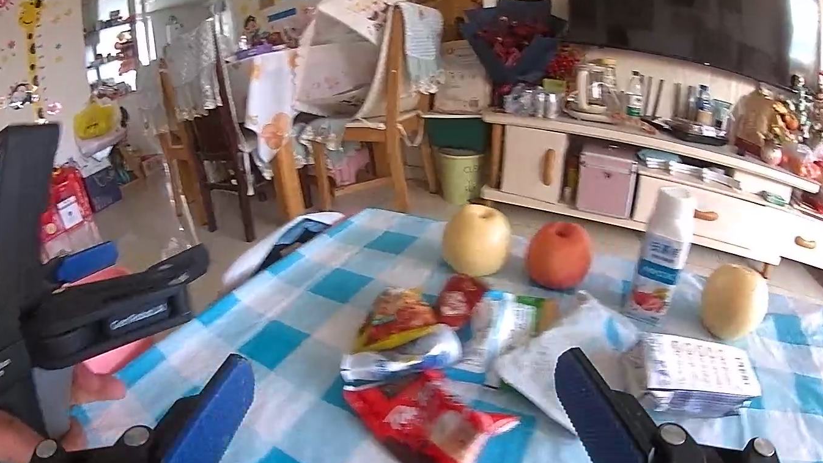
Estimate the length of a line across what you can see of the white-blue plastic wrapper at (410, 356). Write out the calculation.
Real span ~ 9.6 cm
Edges: (342, 378), (459, 341)
Span in pixels = sqrt((459 - 342)**2 + (378 - 341)**2) = 123 px
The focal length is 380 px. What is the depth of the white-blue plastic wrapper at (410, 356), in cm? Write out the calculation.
Distance from the camera = focal length * real span / span in pixels = 380 * 9.6 / 123 = 29.7 cm
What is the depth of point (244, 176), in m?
1.445
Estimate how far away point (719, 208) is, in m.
1.023
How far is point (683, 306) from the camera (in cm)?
33.8
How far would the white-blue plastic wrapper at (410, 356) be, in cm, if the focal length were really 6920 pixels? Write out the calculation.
Distance from the camera = focal length * real span / span in pixels = 6920 * 9.6 / 123 = 540.1 cm
